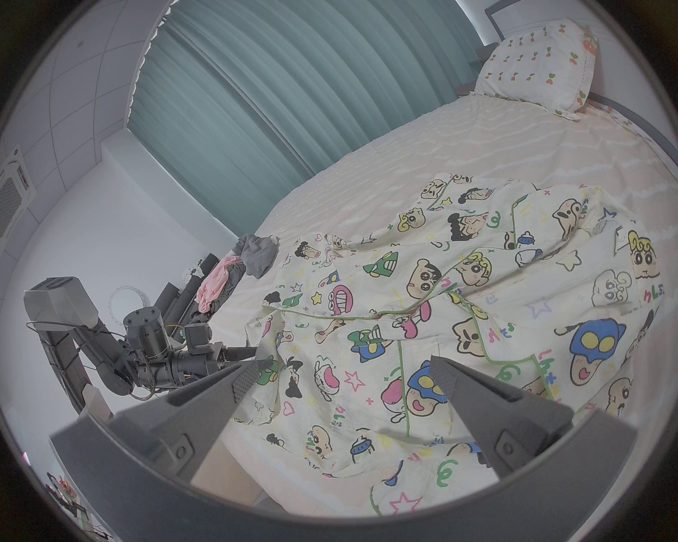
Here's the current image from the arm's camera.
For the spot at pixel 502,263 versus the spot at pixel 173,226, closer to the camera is the spot at pixel 502,263.
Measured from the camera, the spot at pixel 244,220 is 2211 mm away.
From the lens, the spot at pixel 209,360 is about 203 mm away.
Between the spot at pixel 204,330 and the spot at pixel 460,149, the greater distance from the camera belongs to the spot at pixel 460,149.
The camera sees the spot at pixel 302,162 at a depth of 1468 mm.
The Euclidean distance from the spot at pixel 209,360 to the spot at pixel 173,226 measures 2712 mm.
